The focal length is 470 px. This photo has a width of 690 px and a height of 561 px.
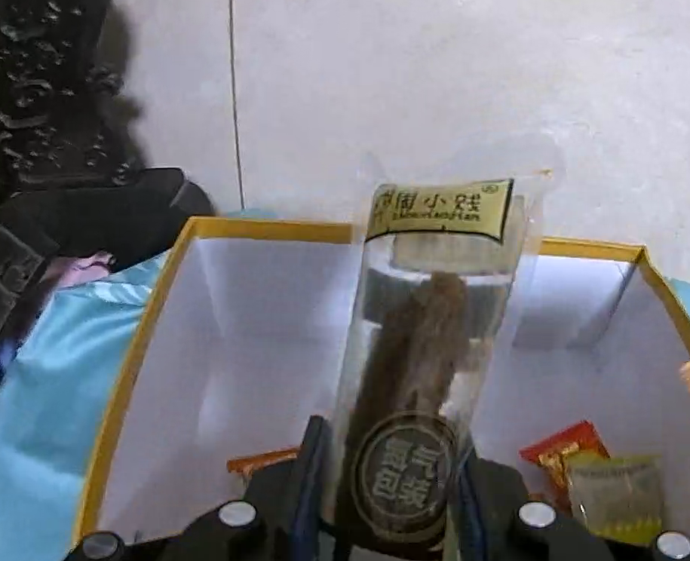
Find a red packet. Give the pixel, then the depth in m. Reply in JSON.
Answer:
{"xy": [562, 444], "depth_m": 0.276}

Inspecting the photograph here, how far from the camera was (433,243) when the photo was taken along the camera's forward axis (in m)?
0.10

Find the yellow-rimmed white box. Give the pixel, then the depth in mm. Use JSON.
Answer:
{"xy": [144, 343], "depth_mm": 221}

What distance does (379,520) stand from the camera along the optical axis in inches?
3.25

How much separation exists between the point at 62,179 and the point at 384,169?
0.28m

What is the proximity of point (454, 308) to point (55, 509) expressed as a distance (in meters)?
0.31

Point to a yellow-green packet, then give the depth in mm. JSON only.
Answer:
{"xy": [619, 487], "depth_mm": 235}

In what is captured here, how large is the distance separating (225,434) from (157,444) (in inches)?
3.24

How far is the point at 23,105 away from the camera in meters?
0.29

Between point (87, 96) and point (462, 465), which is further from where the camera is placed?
point (87, 96)

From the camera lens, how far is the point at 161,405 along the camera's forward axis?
0.24 metres

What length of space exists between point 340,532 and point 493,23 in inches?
14.18

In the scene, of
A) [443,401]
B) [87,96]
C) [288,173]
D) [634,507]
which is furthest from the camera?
[288,173]

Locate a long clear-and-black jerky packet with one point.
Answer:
[408, 403]

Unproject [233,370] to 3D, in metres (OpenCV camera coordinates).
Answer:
(-0.086, 0.068, 0.344)

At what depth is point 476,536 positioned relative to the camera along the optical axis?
7.3 cm

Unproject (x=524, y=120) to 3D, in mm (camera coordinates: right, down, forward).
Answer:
(152, -141, 364)

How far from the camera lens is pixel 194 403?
0.30 meters

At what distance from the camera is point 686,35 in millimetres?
281

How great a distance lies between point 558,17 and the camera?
11.78 inches

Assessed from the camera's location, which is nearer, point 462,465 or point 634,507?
point 462,465
